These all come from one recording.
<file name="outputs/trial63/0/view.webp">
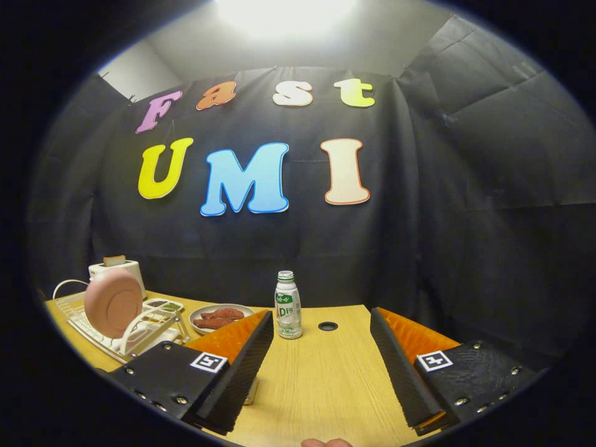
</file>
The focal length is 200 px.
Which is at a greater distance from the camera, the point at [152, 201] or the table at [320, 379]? The point at [152, 201]
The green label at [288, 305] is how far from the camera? About 42.2 cm
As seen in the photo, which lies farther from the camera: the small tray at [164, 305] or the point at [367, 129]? The point at [367, 129]
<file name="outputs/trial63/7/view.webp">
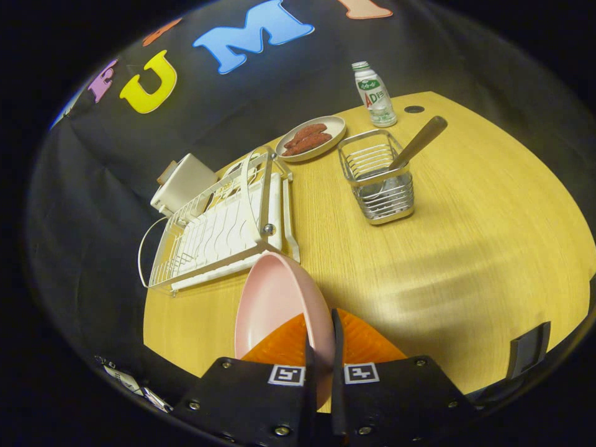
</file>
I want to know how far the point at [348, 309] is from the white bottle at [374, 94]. About 45.6 cm
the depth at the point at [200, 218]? About 56.2 cm
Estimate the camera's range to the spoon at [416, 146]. About 14.5 cm
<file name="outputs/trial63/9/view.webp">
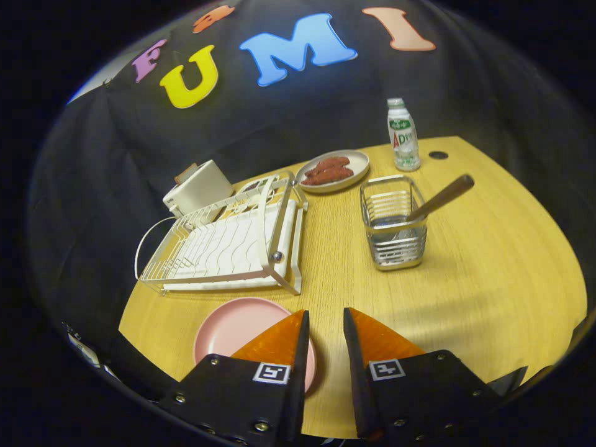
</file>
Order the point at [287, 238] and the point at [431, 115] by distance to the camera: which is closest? The point at [287, 238]
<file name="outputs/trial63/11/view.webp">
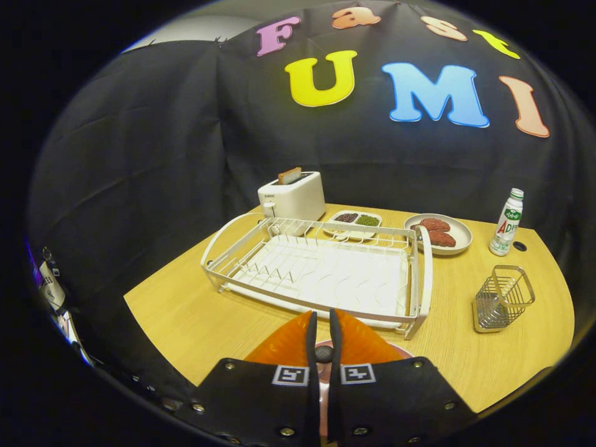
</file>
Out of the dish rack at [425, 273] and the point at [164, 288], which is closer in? The dish rack at [425, 273]
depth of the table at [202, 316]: About 34.2 cm
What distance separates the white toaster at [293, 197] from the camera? About 54.2 cm
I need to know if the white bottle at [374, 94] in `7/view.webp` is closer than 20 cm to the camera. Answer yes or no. No
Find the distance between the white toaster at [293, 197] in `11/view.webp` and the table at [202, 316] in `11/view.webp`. About 40.3 cm
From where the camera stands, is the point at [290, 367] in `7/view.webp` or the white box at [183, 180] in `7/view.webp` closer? The point at [290, 367] in `7/view.webp`
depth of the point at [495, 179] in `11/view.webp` About 42.6 cm
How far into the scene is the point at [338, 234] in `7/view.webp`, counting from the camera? About 29.1 cm
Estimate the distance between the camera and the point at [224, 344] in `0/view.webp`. About 8.9 cm
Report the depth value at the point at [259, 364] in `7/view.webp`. About 6.5 cm
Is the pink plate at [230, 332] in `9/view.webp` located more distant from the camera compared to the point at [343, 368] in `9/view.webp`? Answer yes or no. Yes
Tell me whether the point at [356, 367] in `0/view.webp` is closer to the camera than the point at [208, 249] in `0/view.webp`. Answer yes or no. Yes
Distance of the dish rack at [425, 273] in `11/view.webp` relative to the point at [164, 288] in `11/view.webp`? About 59.9 cm
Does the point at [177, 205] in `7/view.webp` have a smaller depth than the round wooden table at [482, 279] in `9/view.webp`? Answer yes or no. No
